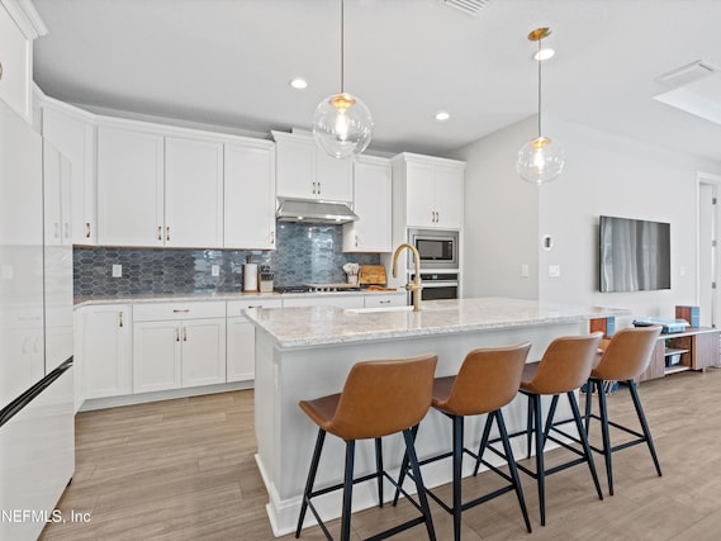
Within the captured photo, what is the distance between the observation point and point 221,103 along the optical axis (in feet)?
11.5

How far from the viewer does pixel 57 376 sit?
1773mm

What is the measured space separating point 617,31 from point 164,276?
415 centimetres

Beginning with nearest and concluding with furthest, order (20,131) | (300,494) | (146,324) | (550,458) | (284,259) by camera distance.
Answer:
(20,131)
(300,494)
(550,458)
(146,324)
(284,259)

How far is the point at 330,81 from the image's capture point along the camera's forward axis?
3.11 m

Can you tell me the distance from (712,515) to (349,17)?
326 centimetres

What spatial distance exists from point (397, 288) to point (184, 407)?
248 centimetres

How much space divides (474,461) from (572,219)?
284cm

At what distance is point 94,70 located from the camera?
2.90m

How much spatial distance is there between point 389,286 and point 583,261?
6.91 ft

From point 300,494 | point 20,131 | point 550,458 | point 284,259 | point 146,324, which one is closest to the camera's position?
point 20,131

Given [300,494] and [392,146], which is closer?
[300,494]

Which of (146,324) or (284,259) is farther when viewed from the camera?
(284,259)

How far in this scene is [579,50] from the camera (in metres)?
2.64

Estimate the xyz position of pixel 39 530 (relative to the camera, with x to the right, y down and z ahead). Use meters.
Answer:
(-1.36, 1.11, 1.61)

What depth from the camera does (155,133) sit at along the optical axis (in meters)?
3.47

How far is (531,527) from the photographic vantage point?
175cm

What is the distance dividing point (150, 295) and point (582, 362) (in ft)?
11.4

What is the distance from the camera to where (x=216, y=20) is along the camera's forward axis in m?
2.32

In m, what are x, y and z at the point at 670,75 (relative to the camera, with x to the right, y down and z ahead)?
(2.43, -1.53, 3.02)

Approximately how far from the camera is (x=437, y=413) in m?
2.13

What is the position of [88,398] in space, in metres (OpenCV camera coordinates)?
(-2.22, 1.05, 3.08)
